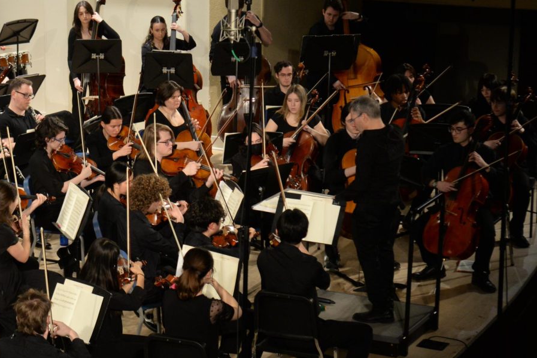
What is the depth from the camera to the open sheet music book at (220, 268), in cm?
812.5
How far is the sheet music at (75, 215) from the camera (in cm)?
942.2
